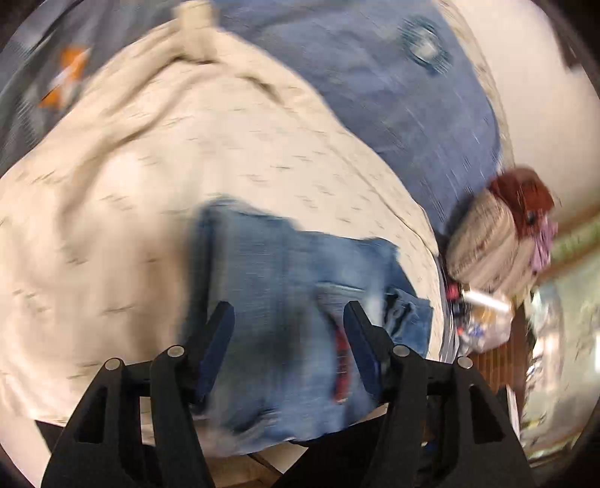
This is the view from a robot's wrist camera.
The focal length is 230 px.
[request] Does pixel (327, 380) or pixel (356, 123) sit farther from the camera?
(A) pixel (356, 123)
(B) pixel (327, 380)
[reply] A
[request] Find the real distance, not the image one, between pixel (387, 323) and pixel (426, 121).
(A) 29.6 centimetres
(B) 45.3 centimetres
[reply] B
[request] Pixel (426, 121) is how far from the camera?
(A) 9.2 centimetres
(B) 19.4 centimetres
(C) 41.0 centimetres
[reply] C
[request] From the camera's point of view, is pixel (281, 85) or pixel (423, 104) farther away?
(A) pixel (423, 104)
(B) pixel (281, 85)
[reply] A
